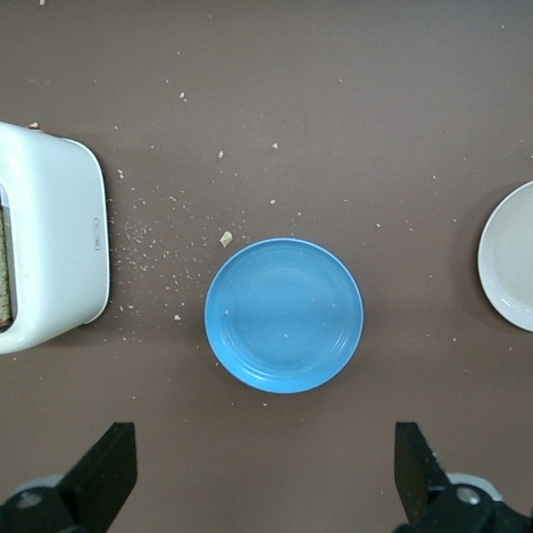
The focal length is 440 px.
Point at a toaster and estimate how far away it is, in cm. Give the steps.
Pixel: (44, 180)
Edge pixels: (18, 126), (18, 350)
Size in the image = 350 - 126 = 224 px
Actual size: about 21.2 cm
Distance = focal length * actual size / size in the image = 440 * 21.2 / 224 = 41.6 cm
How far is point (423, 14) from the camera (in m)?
0.535
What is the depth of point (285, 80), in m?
0.544
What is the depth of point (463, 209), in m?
0.560
